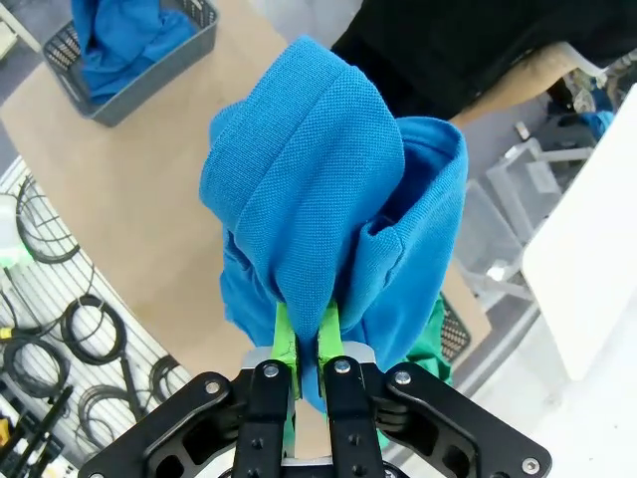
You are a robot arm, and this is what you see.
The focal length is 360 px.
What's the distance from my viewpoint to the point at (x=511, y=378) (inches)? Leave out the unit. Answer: 70
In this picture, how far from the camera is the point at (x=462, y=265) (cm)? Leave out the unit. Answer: 180
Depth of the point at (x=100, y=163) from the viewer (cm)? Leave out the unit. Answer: 62
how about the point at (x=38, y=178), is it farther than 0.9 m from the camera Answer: No
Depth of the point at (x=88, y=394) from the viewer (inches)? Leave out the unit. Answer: 30
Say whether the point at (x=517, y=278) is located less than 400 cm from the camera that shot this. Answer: Yes
